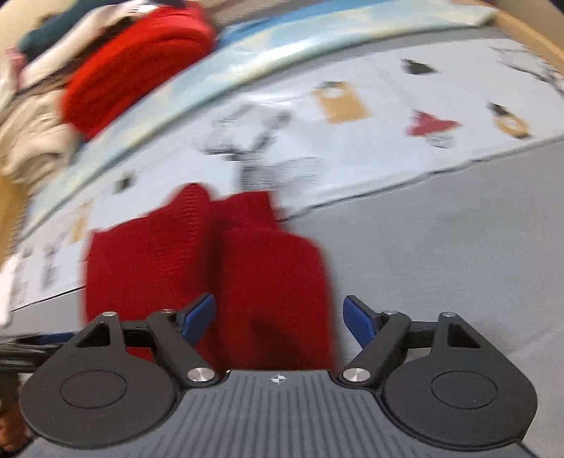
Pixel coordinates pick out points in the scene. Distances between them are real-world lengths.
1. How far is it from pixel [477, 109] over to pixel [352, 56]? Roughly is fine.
Between pixel [477, 109] and pixel [352, 56], the distance is 26 cm.
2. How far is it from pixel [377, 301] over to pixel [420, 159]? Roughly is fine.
Between pixel [377, 301] and pixel [420, 159], the distance is 17 cm.
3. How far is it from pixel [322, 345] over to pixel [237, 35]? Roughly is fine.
Between pixel [322, 345] and pixel [237, 35], the distance is 86 cm.
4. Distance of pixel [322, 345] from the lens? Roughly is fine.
The camera sees pixel [322, 345] at a depth of 17 cm.
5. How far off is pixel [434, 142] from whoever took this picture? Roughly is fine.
Pixel [434, 142] has a depth from the camera of 26 cm.
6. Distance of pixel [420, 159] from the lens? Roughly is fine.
In camera coordinates, pixel [420, 159] has a depth of 26 cm.
